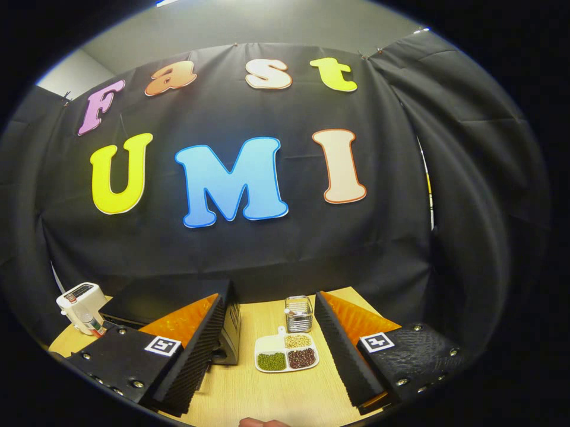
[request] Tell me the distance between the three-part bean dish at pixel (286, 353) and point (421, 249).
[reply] Looks like 718 millimeters.
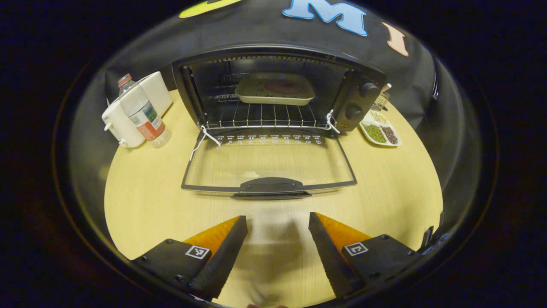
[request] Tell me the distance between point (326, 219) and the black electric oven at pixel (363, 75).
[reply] Looks like 243 millimeters.
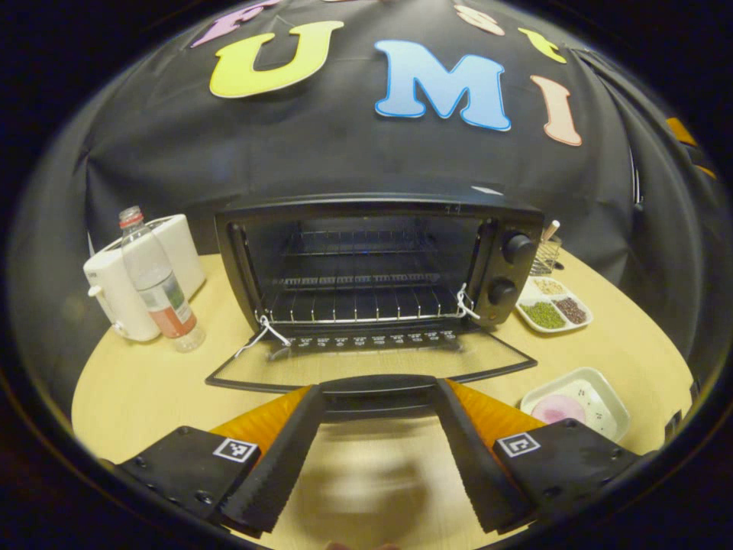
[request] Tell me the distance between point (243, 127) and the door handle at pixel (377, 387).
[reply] Looks like 604 millimeters.
